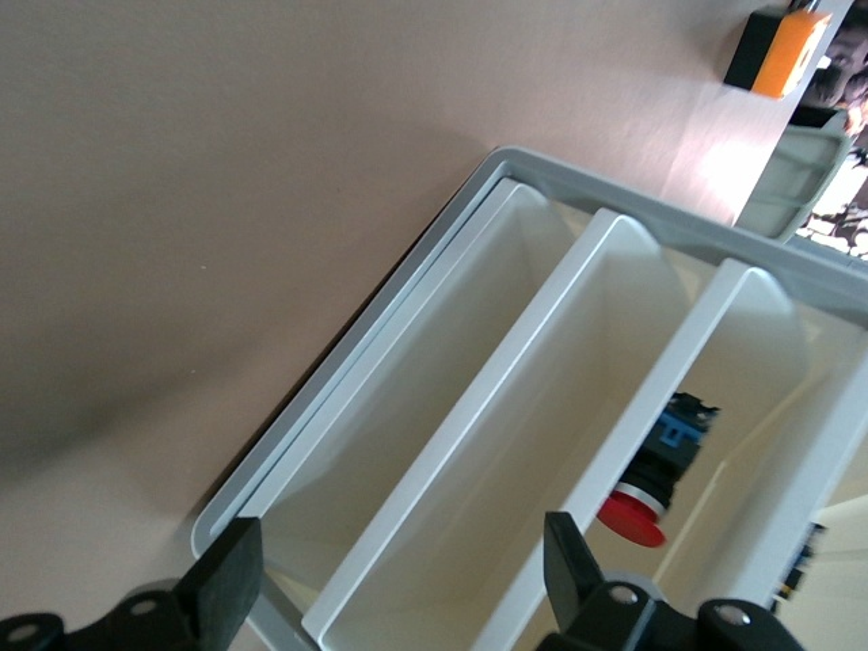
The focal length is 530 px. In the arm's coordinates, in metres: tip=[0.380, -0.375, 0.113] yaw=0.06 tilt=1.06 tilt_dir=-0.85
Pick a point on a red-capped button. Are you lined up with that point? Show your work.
Red-capped button: pixel (638, 516)
Spot straight below the gripper: (198, 340)
Error right in the image ≈ 0.094 m
Error up in the image ≈ -0.076 m
Image right, in the arm's axes = (cos(yaw), sin(yaw)) = (cos(0.06), sin(0.06)) = (0.998, 0.060)
Image up, in the arm's axes = (-sin(yaw), cos(yaw)) = (-0.060, 0.998)
Move = error right × image right + error up × image up = 0.094 × (0.998, 0.060) + (-0.076) × (-0.060, 0.998) = (0.098, -0.070) m
New position = tip + move = (0.380, -0.375) + (0.098, -0.070) = (0.478, -0.445) m
Length of the move = √(0.098² + (-0.070)²) = 0.120 m
Lined up (within 0.02 m)? 0.120 ≥ 0.02, so no
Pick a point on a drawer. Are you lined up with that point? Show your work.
Drawer: pixel (408, 407)
Spot straight below the gripper: (198, 340)
Error right in the image ≈ 0.074 m
Error up in the image ≈ -0.090 m
Image right, in the arm's axes = (cos(yaw), sin(yaw)) = (cos(0.06), sin(0.06)) = (0.998, 0.060)
Image up, in the arm's axes = (-sin(yaw), cos(yaw)) = (-0.060, 0.998)
Move = error right × image right + error up × image up = 0.074 × (0.998, 0.060) + (-0.090) × (-0.060, 0.998) = (0.079, -0.085) m
New position = tip + move = (0.380, -0.375) + (0.079, -0.085) = (0.459, -0.460) m
Length of the move = √(0.079² + (-0.085)²) = 0.116 m
Lined up (within 0.02 m)? 0.116 ≥ 0.02, so no
